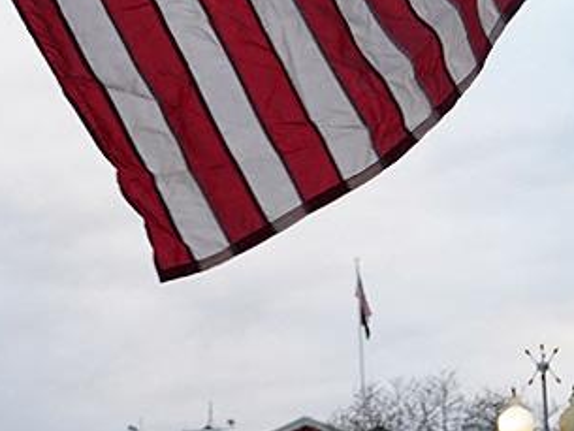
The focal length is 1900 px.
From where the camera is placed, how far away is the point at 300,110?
5416 mm

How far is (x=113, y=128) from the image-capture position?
17.1ft

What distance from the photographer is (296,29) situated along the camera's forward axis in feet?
17.9

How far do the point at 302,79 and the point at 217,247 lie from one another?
547 millimetres

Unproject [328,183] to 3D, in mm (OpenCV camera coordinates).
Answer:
(118, -90, 5433)

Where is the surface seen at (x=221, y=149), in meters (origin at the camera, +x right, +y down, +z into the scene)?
(-0.18, -0.18, 5.31)

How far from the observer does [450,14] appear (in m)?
5.57

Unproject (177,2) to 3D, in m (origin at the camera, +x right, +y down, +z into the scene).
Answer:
(-0.30, -0.59, 5.29)

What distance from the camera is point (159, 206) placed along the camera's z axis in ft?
17.6

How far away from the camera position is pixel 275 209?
5.36 meters

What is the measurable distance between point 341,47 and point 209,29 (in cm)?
43

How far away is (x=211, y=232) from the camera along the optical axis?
535cm

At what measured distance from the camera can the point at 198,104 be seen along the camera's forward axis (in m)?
5.29

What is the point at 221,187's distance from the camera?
17.6 ft
